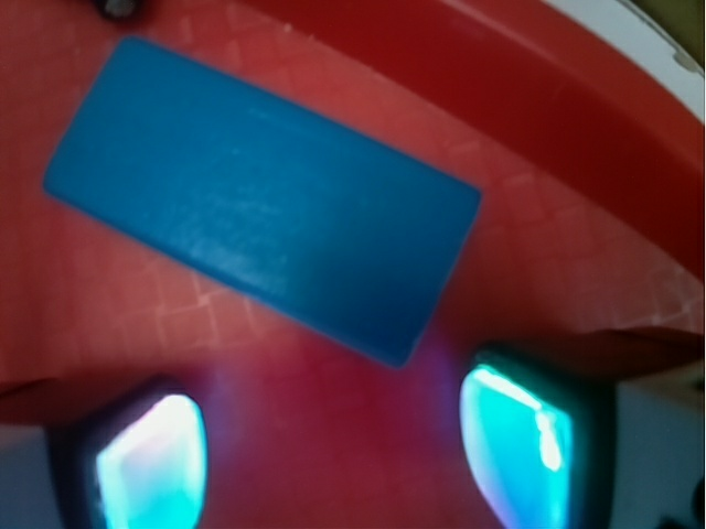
Prompt: More than 6 centimetres between the camera and the blue block at (263, 198)?
Response: Yes

Prompt: Determine whether point (116, 259) is located at a distance greater than 20 centimetres from the camera.
Response: No

Prompt: How far off is point (116, 259) from the blue block at (263, 198)? A rough figure will do.
Response: 4 centimetres

Prompt: does point (103, 291) exceed 20 centimetres in distance from the camera
Response: No

Prompt: In this picture, how far from the camera is point (227, 143)? A rough figure will do.
Response: 8 centimetres

Prompt: How far is point (200, 354) from me, looking through this camera? A rough figure will do.
Response: 8 centimetres

Prompt: How far off is point (313, 191) from whoever took this picture? A rough figure will do.
Response: 8 centimetres

